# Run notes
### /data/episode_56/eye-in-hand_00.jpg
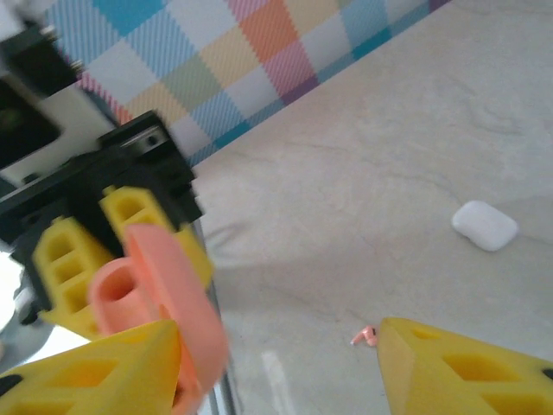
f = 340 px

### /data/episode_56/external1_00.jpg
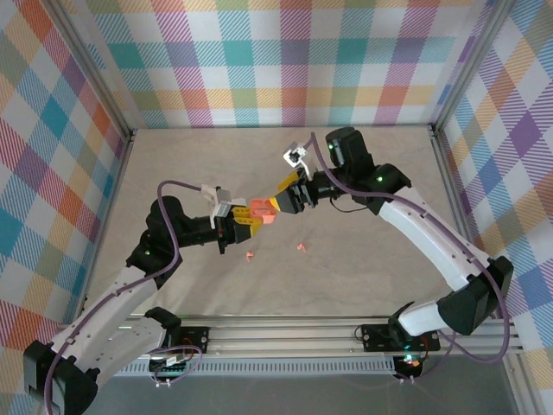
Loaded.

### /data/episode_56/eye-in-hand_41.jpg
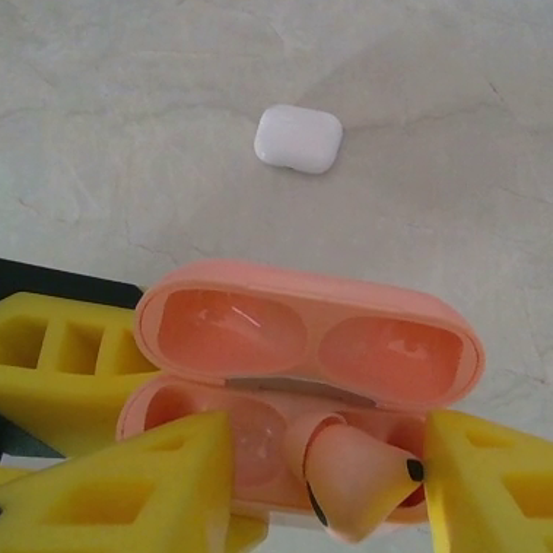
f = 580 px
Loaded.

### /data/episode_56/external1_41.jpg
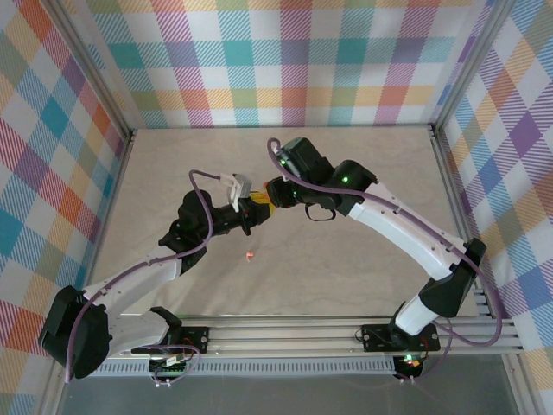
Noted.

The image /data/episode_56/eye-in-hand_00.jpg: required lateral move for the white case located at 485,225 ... right
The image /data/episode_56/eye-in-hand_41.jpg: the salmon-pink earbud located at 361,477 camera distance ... 9 centimetres
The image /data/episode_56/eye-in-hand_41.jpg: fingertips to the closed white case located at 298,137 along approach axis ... 32 centimetres
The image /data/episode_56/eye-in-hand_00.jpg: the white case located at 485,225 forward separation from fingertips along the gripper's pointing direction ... 26 centimetres
